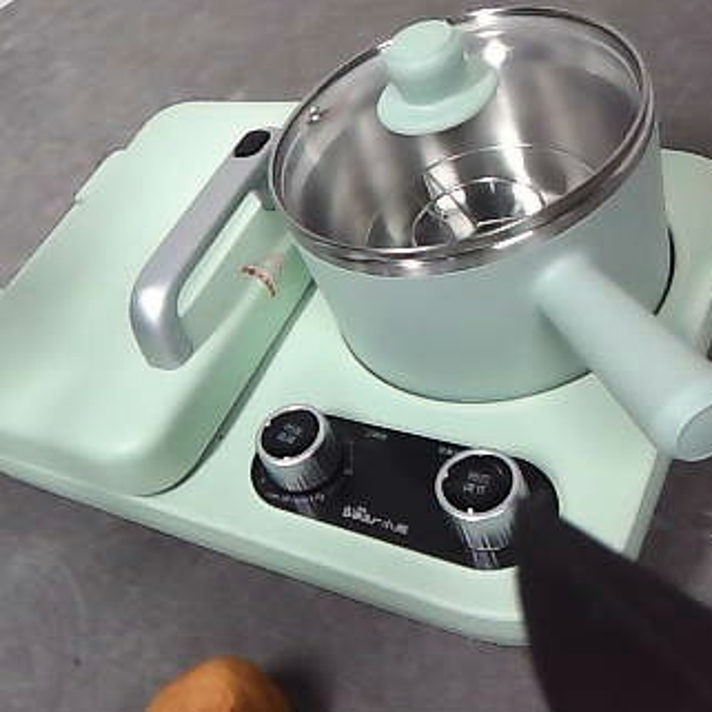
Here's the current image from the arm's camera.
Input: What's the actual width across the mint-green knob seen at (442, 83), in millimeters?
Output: About 41 mm
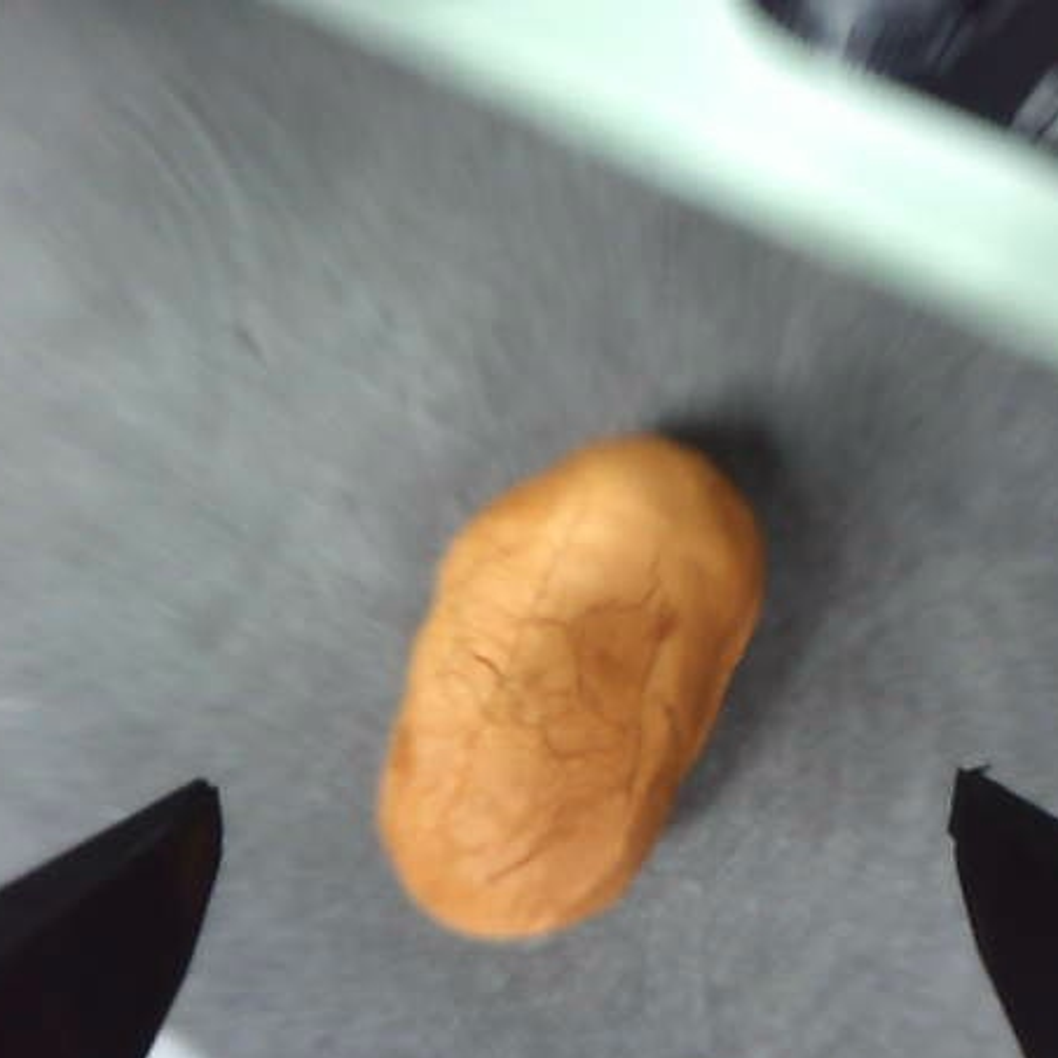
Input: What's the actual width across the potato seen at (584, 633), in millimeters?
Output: About 50 mm
